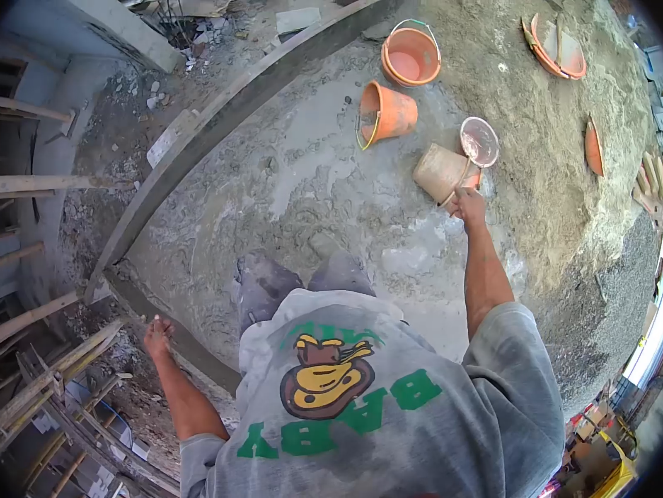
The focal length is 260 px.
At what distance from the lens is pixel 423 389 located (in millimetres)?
197

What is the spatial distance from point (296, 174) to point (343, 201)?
0.812 feet

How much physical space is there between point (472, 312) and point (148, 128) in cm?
156.7

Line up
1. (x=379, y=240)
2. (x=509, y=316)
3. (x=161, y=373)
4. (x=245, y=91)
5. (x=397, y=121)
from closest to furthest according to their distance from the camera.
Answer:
(x=509, y=316)
(x=161, y=373)
(x=245, y=91)
(x=397, y=121)
(x=379, y=240)

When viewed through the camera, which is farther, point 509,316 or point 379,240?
point 379,240

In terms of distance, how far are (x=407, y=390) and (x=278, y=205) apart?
1042 millimetres

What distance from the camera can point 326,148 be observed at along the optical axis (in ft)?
3.623

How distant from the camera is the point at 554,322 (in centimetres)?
128.8

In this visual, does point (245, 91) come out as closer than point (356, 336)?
No

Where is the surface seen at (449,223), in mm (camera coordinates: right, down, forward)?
(588, -126, 1174)

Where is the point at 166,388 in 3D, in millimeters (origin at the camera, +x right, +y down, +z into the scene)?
(-300, 257, 344)

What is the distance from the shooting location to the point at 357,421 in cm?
17.9

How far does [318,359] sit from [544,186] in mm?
1519

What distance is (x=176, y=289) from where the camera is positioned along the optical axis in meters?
1.064

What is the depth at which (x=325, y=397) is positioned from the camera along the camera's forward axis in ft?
0.762

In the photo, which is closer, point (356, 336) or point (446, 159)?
point (356, 336)

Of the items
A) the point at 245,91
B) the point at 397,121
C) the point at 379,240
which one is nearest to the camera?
the point at 245,91

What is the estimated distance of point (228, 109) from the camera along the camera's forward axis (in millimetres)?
818

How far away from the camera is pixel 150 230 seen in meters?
0.981

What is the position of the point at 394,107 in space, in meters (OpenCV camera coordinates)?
(0.253, -0.557, 0.877)

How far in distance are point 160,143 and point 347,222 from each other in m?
0.947

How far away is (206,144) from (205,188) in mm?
219

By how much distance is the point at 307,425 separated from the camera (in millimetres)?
190
